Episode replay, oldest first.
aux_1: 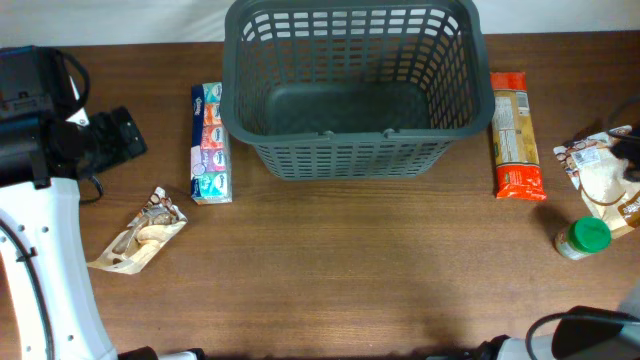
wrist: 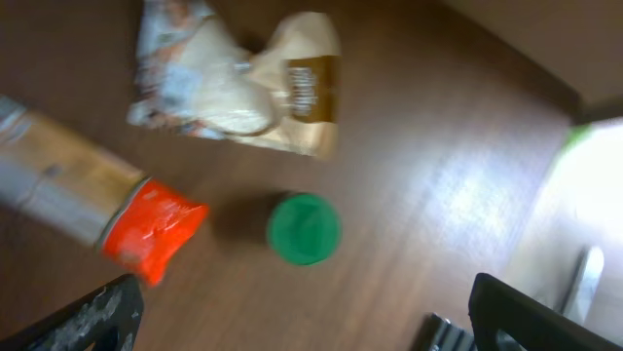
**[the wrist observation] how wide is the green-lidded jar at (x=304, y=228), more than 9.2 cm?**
no

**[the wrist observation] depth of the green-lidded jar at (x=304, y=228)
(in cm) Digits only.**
28.8

